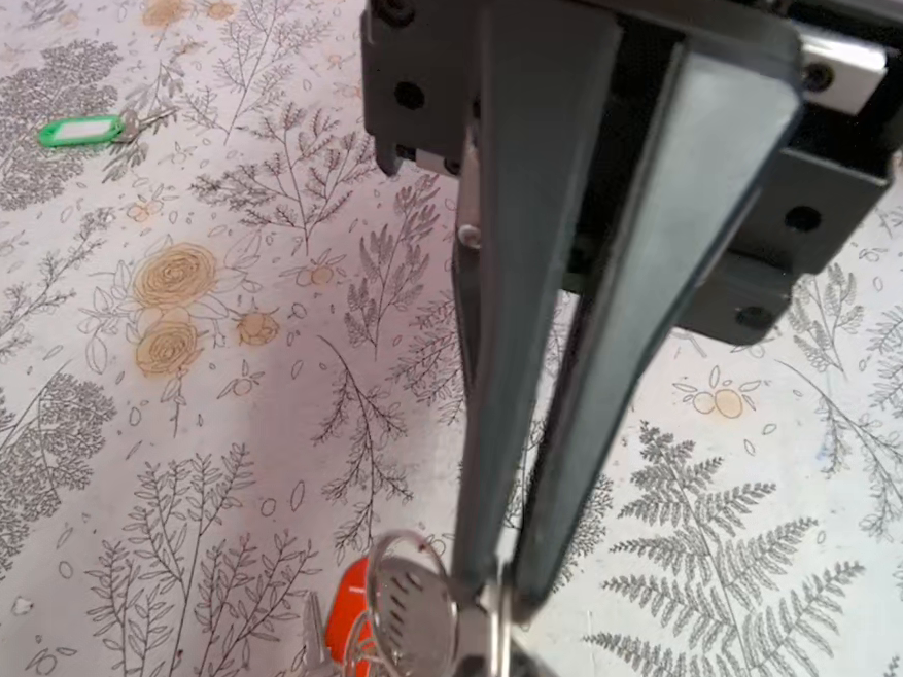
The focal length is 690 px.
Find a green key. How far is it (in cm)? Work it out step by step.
Location: (81, 132)
Edge pixels: (37, 136), (126, 127)
Apparent span = sqrt((126 - 37)^2 + (136 - 127)^2) = 89 px
True span: about 5.1 cm
Depth = focal length * true span / apparent span = 690 * 5.1 / 89 = 39.5 cm
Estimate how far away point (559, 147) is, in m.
0.10
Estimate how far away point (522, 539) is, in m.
0.09
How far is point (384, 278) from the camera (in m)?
0.34
